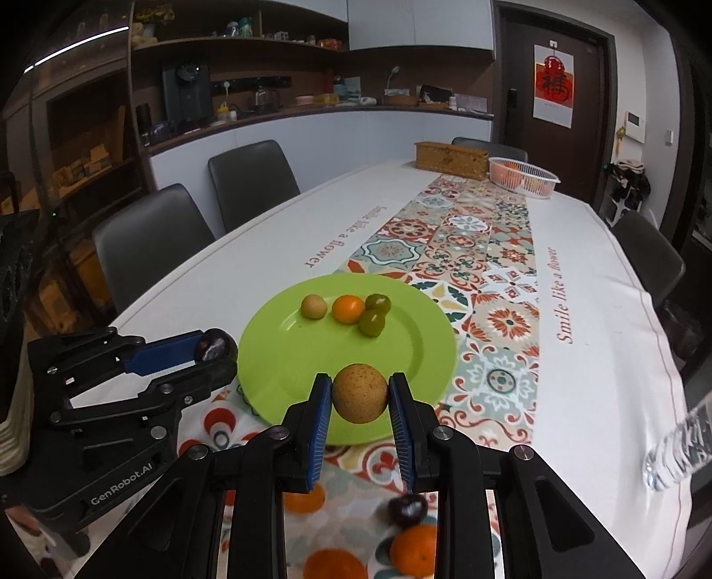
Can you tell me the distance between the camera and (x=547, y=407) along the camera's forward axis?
20.9 centimetres

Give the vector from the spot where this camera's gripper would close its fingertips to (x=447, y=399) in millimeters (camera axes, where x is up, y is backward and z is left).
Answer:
(-48, -102, -78)

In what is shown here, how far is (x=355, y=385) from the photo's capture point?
0.106 m

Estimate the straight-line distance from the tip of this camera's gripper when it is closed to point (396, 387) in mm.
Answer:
32

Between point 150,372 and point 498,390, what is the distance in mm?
283

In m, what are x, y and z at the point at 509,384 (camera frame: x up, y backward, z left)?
(-0.077, -0.235, -0.147)

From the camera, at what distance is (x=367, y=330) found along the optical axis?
28.0 cm

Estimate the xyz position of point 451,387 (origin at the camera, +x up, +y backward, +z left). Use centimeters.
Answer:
(-7.6, -24.1, -8.6)

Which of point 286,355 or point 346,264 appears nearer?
point 286,355

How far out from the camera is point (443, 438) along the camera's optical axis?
69mm

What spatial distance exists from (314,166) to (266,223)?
39.46 inches

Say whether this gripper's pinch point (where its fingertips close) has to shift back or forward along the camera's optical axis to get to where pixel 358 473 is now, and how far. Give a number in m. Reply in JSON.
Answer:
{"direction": "forward", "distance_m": 0.055}

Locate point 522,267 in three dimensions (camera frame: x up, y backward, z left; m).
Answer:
(0.065, -0.392, -0.267)

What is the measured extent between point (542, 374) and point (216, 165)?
1108 mm

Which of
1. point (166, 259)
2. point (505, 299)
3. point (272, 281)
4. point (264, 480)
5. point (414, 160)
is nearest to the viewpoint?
point (264, 480)

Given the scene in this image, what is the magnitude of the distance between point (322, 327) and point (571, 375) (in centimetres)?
29.0

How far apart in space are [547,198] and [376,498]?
960mm

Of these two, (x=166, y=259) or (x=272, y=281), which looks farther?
(x=166, y=259)

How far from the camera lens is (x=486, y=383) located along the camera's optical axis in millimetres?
239

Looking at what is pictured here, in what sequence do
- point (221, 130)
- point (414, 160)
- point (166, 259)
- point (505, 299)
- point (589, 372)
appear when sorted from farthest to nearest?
point (414, 160) → point (221, 130) → point (166, 259) → point (505, 299) → point (589, 372)

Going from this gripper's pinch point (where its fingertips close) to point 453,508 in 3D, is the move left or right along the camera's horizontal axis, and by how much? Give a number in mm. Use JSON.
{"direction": "right", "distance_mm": 19}

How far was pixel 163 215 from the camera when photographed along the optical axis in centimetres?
65.0

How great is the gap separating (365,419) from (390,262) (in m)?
0.320

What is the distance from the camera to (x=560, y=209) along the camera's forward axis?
0.644 meters

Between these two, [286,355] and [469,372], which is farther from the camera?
[286,355]

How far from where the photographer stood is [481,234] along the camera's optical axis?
47.5 centimetres

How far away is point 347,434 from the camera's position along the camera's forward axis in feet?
0.634
